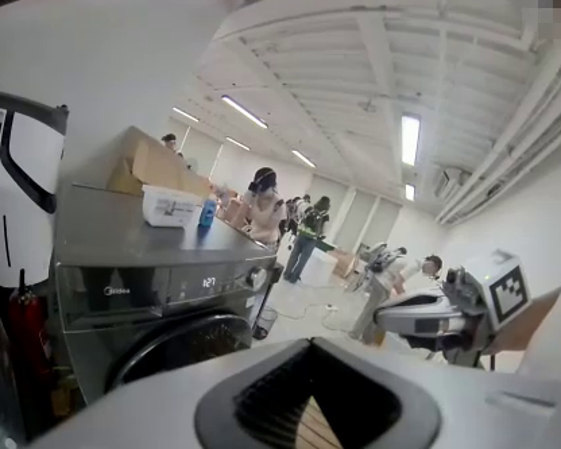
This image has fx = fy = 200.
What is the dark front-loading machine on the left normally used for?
It is normally used for doing laundry.

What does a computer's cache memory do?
It keeps frequently used data close to the processor so it can be reached more quickly.

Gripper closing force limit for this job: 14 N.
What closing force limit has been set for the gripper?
14 N

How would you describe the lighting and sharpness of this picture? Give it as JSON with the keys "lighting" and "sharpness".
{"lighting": "bright, from overhead strip lights", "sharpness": "somewhat soft, with blurry details"}

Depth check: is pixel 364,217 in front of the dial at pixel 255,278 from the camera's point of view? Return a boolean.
false

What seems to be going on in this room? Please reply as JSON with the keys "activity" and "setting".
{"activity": "several people standing and working around equipment, possibly robot testing or data collection", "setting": "large white indoor workspace"}

